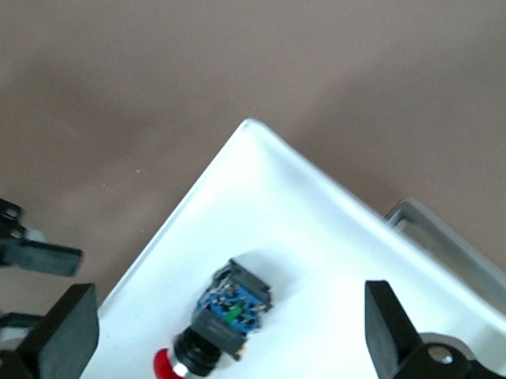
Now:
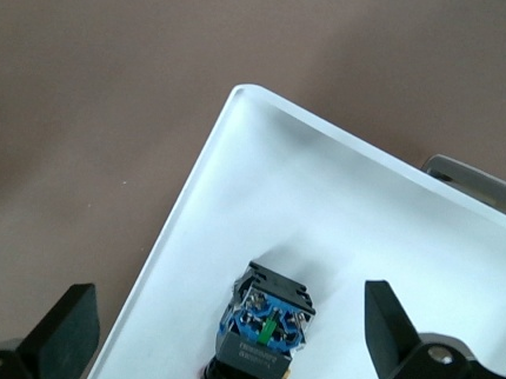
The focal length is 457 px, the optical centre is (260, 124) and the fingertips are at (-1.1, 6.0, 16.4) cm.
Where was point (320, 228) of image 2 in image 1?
[291, 243]
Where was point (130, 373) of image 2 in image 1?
[118, 328]
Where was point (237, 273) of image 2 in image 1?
[218, 265]
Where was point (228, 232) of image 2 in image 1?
[218, 231]
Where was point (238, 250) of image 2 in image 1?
[221, 247]
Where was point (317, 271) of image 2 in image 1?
[280, 276]
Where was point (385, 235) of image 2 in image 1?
[340, 258]
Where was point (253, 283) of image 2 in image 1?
[229, 275]
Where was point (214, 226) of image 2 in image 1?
[206, 227]
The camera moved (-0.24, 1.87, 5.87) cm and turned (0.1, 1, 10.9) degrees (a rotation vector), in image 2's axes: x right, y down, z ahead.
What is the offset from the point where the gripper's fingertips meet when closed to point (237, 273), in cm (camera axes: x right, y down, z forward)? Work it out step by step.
Match in image 1: (218, 265)
Lens distortion: small
Corrected for the turn = (218, 265) rotated by (-0.1, -1, -10.9) degrees = (238, 272)
Disparity in x = 238 - 237 = 1 px, too small to triangulate
Depth ~ 23.4 cm
Right of the camera = (x - centre x) * depth / focal length = (237 - 260) * 23.4 / 457 = -1.2 cm
Down from the camera = (y - centre y) * depth / focal length = (273 - 124) * 23.4 / 457 = 7.6 cm
Offset = (right, down, depth) - fingertips = (-1.2, 7.6, 23.4) - (-1.1, 6.0, 16.4) = (-0.1, 1.6, 7.0) cm
Is that point where the fingertips would close? no
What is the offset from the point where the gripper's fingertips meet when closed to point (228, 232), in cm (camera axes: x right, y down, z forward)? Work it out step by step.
Match in image 1: (218, 231)
Lens distortion: small
Corrected for the turn = (218, 231) rotated by (-0.1, -1, -10.9) degrees = (231, 239)
Disparity in y = 239 - 232 = 7 px, too small to triangulate
Depth ~ 23.0 cm
Right of the camera = (x - centre x) * depth / focal length = (228 - 260) * 23.0 / 457 = -1.6 cm
Down from the camera = (y - centre y) * depth / focal length = (232 - 124) * 23.0 / 457 = 5.4 cm
Offset = (right, down, depth) - fingertips = (-1.6, 5.4, 23.0) - (-1.1, 6.0, 16.4) = (-0.5, -0.6, 6.6) cm
Is that point where the fingertips would close? no
